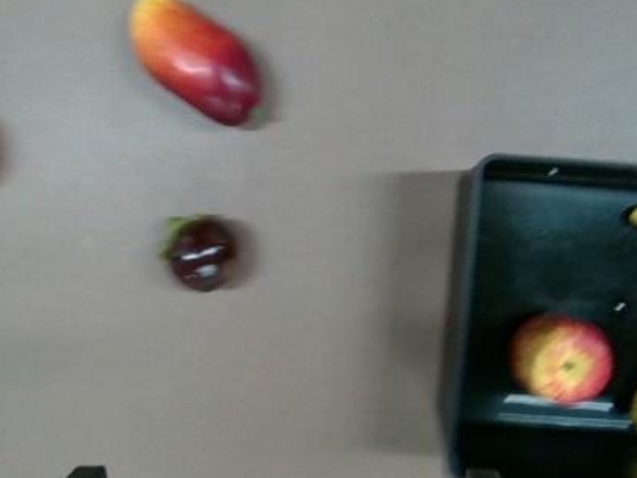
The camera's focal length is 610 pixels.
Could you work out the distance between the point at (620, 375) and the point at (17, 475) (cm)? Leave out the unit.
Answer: 56.2
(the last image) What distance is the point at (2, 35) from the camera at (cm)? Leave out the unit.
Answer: 51.4
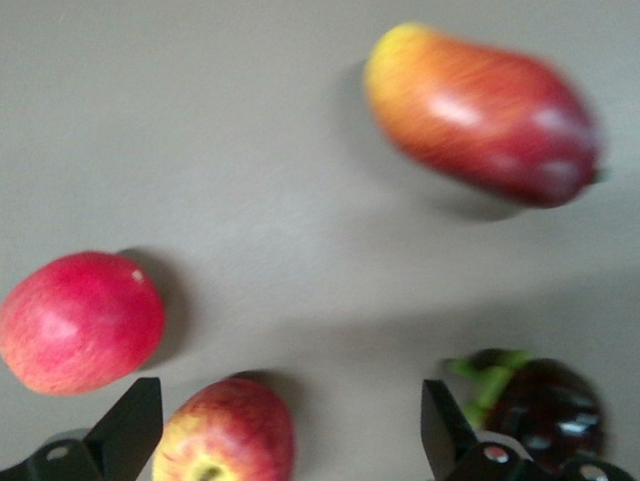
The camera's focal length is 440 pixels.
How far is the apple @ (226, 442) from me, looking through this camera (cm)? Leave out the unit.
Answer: 20.4
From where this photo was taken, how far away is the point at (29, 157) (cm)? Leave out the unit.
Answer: 27.9
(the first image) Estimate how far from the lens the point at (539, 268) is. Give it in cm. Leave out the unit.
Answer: 52.2
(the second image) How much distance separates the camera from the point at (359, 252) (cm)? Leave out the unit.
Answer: 25.5
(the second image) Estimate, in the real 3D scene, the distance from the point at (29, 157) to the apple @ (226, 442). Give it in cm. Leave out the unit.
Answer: 21.8
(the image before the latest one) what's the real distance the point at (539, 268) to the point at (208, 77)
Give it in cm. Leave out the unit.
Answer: 31.5
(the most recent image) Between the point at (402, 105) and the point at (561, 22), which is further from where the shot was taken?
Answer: point at (561, 22)
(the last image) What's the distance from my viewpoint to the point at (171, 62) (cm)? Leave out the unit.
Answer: 26.4
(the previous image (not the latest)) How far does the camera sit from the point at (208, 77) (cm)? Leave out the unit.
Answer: 45.8
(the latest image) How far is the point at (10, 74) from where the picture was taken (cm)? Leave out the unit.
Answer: 27.9
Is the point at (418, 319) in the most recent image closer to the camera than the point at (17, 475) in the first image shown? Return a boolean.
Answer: true
